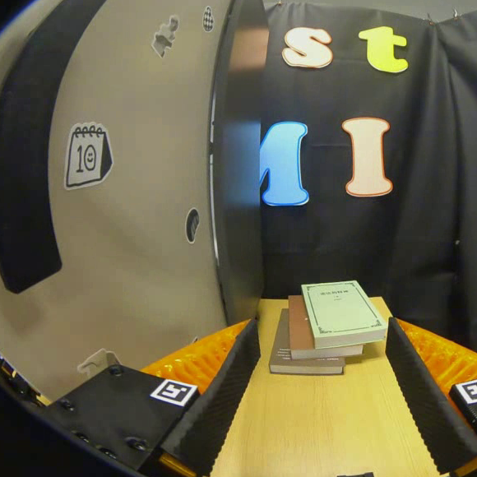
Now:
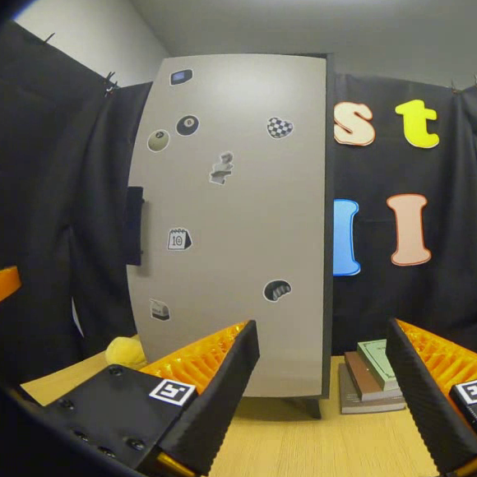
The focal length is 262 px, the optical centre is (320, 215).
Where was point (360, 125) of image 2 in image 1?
[316, 48]
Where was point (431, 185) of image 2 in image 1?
[396, 111]
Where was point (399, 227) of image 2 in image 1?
[355, 153]
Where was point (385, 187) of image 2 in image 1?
[340, 110]
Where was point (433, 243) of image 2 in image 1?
[396, 173]
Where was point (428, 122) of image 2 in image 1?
[396, 48]
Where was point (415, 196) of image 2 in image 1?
[376, 121]
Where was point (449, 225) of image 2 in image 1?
[415, 154]
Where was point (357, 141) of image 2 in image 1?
[311, 63]
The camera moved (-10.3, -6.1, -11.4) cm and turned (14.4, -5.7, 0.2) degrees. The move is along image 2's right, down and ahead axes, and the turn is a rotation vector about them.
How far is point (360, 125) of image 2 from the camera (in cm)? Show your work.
In image 1: (316, 48)
Lens distortion: too large to triangulate
Depth ~ 99.7 cm
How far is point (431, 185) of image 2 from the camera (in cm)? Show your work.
In image 1: (396, 111)
Lens distortion: too large to triangulate
Depth ~ 97.3 cm
